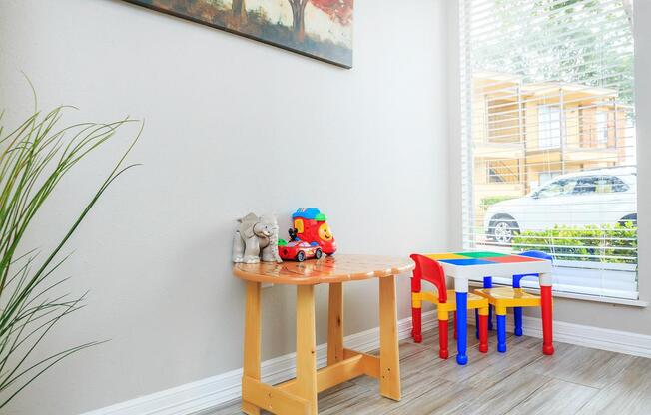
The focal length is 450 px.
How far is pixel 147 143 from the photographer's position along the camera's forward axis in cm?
156

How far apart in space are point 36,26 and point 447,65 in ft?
7.69

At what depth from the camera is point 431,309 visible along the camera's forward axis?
110 inches

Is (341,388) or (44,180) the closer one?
(44,180)

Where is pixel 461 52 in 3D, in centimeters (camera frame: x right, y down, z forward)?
(88, -100, 289)

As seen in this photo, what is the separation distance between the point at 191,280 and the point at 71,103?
28.2 inches

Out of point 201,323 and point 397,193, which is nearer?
point 201,323

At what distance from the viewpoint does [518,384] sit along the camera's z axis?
6.07 feet

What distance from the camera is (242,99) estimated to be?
182 centimetres

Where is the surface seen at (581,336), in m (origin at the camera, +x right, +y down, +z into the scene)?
(1.35, 0.68, 2.36)

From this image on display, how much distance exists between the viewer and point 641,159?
220 cm

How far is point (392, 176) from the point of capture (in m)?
2.51

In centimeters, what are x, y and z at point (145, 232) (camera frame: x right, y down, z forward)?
(-62, 9, 155)

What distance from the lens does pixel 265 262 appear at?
1.75m

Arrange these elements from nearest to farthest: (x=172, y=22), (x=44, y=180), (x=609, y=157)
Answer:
(x=44, y=180) → (x=172, y=22) → (x=609, y=157)

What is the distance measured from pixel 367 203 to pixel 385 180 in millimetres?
204

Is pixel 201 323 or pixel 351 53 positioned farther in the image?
pixel 351 53

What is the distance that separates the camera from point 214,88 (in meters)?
1.74

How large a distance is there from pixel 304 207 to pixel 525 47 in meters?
1.70

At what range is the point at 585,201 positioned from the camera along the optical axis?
2.39m

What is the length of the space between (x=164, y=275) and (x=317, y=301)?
75 centimetres

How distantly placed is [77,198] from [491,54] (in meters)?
2.46

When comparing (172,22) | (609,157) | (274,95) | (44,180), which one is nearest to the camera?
(44,180)
